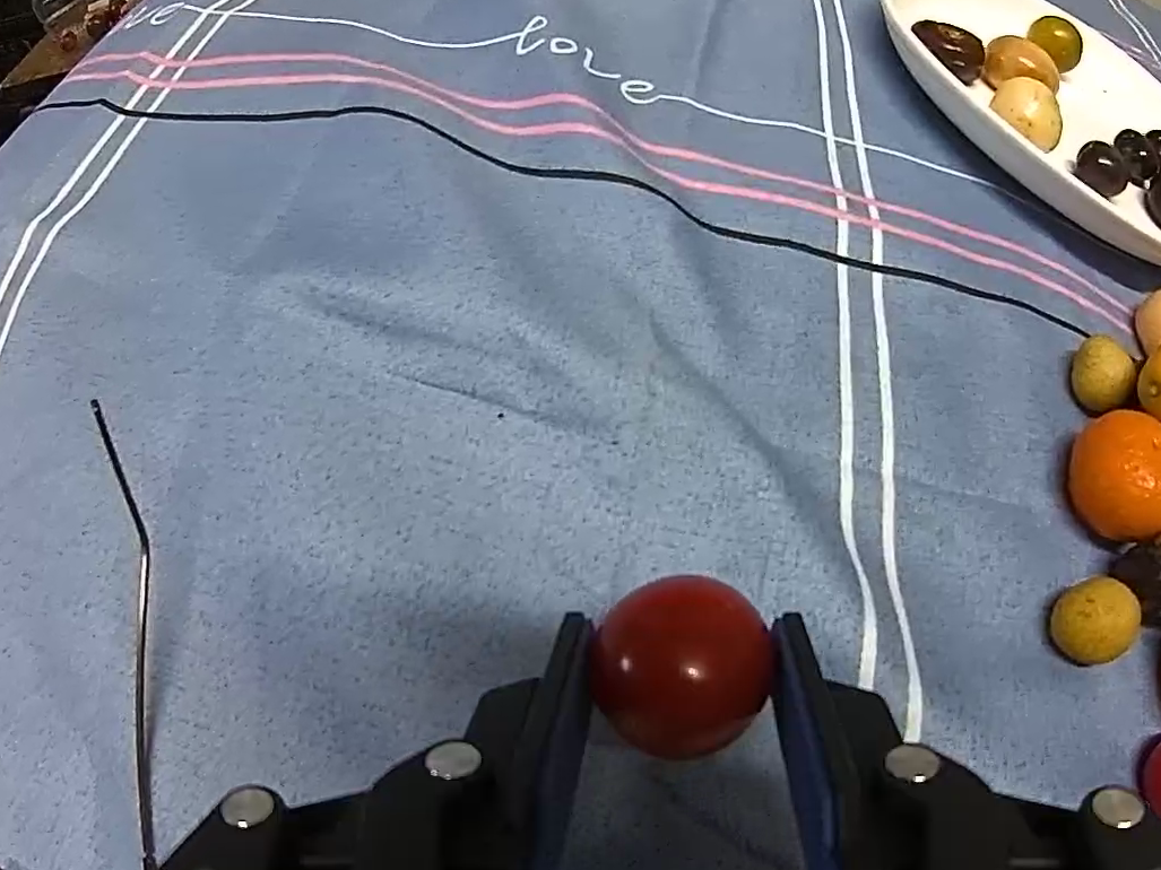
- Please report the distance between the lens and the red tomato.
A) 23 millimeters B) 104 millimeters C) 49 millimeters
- B
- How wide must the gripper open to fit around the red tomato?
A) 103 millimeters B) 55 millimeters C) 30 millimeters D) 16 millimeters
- C
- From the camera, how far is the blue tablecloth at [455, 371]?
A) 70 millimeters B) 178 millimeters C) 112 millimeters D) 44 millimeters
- B
